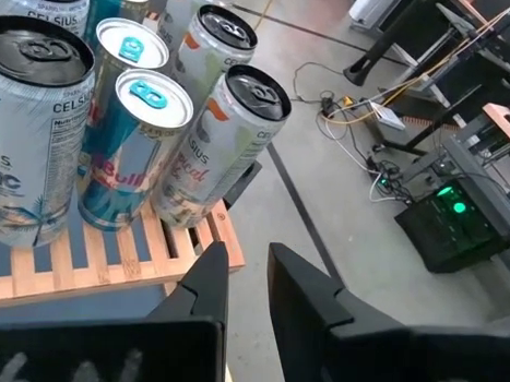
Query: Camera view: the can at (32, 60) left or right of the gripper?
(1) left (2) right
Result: (1) left
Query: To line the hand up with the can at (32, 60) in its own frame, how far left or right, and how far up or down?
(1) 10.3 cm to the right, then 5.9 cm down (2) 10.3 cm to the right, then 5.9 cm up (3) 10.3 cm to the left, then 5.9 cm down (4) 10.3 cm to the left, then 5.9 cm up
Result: (4) 10.3 cm to the left, then 5.9 cm up
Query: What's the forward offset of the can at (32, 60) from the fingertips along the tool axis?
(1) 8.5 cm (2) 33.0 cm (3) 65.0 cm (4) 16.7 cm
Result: (1) 8.5 cm
